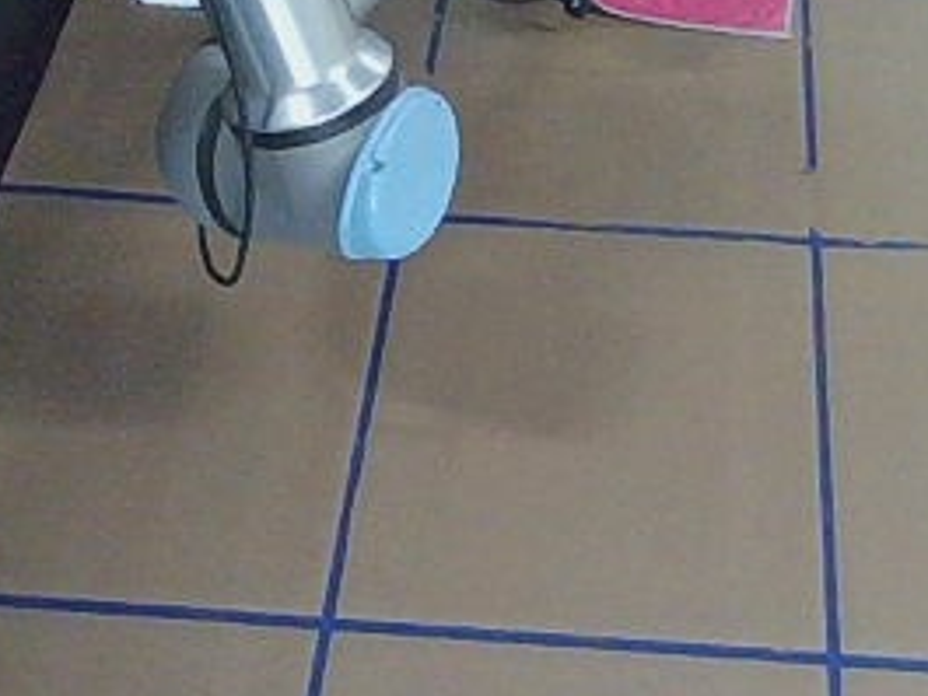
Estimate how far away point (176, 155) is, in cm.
88.6
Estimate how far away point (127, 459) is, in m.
1.101
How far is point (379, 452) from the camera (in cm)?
110.8
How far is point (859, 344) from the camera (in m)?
1.167
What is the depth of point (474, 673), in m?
1.000
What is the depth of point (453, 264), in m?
1.220
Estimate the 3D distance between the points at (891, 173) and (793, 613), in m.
0.475
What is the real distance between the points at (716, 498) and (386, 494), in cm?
27.8
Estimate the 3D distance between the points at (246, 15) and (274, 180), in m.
0.119
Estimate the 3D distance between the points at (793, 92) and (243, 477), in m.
0.676
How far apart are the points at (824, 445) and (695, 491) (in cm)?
12.2
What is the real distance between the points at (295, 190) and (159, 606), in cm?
40.5
